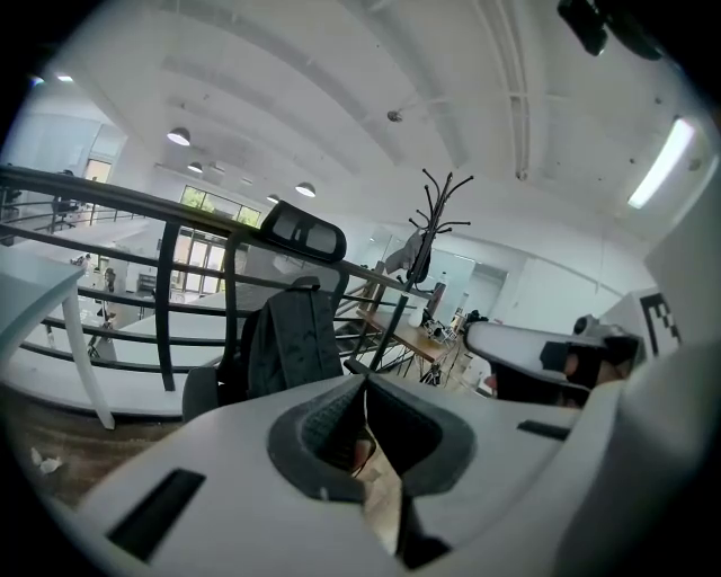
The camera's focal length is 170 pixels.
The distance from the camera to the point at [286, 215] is 0.55m.
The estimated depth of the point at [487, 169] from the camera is 2.24m.
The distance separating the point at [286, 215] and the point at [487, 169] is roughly 3.54m.
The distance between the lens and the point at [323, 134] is 2.79m.
